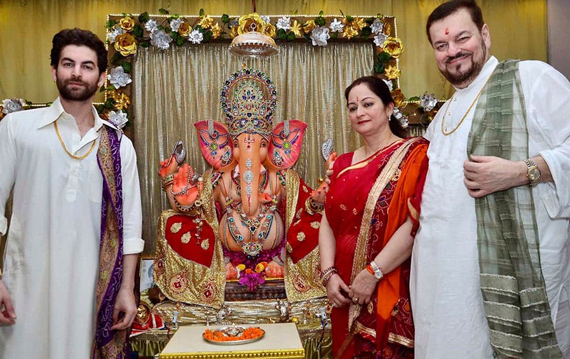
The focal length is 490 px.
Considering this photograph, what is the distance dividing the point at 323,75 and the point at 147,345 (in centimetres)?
280

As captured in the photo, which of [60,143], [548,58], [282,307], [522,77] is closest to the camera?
[522,77]

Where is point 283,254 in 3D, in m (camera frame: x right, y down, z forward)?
(-0.01, 0.62, 3.99)

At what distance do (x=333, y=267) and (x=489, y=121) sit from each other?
1.05 metres

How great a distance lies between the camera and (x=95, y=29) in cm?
483

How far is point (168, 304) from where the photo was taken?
12.3ft

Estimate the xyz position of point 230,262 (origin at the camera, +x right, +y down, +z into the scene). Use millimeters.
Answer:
(-449, 679, 3996)

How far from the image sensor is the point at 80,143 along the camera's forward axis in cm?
212

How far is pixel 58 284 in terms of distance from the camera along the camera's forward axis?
1985 mm

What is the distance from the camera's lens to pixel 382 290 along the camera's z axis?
219 cm

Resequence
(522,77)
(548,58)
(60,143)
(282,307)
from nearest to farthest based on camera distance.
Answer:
1. (522,77)
2. (60,143)
3. (282,307)
4. (548,58)

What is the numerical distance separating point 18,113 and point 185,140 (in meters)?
2.41

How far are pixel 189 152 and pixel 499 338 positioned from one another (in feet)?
11.2

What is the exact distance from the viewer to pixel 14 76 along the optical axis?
15.8ft

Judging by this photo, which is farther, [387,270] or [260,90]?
[260,90]

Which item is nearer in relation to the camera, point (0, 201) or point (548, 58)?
point (0, 201)

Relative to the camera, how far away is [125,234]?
220 cm

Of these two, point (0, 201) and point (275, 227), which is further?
point (275, 227)

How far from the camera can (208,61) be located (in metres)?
4.55

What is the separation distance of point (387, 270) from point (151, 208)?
286cm

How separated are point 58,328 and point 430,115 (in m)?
3.52

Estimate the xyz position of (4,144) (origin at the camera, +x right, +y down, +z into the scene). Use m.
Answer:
(-1.19, -0.15, 2.06)

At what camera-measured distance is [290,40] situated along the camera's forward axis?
4.45 metres
